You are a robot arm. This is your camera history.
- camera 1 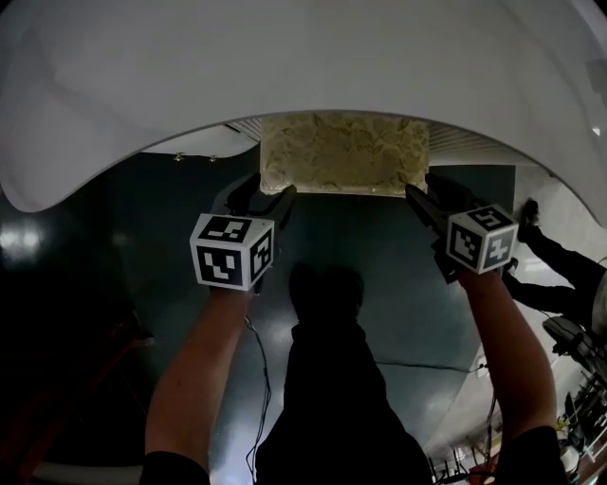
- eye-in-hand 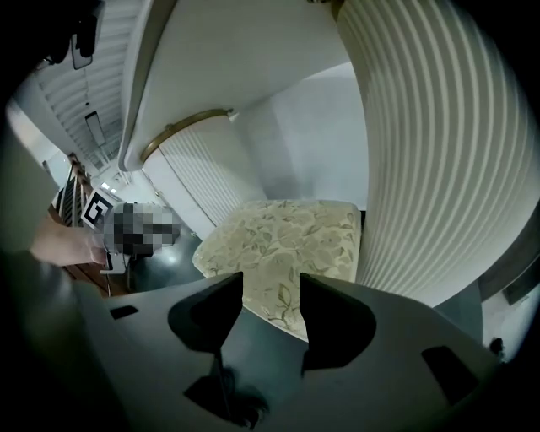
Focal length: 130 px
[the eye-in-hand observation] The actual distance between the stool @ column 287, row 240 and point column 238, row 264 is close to 3.6 inches.
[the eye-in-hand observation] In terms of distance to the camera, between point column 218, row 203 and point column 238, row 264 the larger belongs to point column 218, row 203.
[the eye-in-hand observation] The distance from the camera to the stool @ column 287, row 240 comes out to 7.9 inches.
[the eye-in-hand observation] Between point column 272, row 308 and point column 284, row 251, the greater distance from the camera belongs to point column 284, row 251.
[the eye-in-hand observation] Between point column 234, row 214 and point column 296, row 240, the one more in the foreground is point column 296, row 240.
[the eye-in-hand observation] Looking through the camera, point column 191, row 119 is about 10.9 inches away.
